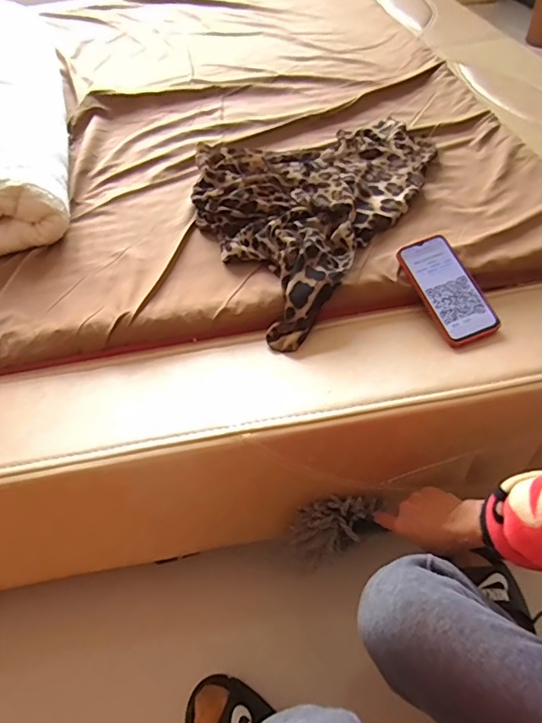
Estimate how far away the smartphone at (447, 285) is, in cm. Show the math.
Edge pixels: (417, 241), (480, 339)
Real span across the line of sight ≈ 16.2 cm
Span in pixels = √((480 - 417)² + (339 - 241)²) = 117 px
Focal length ≈ 490 px
Depth = focal length × real span / span in pixels = 490 × 16.2 / 117 = 67.8 cm
